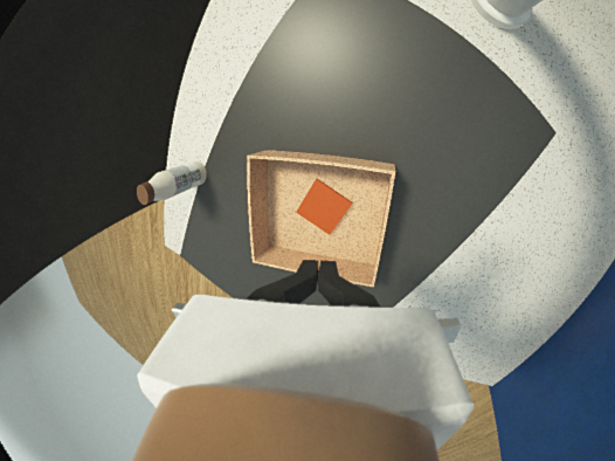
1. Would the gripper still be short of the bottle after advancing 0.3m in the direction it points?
No.
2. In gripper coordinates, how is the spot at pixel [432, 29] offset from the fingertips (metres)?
0.129 right / 0.231 up / 0.188 forward
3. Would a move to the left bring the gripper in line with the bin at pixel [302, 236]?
Yes.
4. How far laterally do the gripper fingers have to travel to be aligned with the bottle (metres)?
0.236 left
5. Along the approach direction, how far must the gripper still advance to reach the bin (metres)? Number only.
0.232
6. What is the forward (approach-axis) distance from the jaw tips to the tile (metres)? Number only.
0.217
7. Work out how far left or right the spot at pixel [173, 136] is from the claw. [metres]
0.297 left
